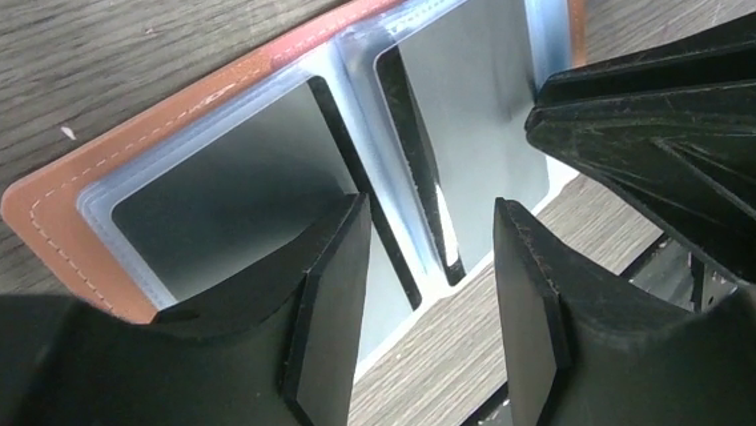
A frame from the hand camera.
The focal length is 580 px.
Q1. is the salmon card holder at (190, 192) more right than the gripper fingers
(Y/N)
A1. N

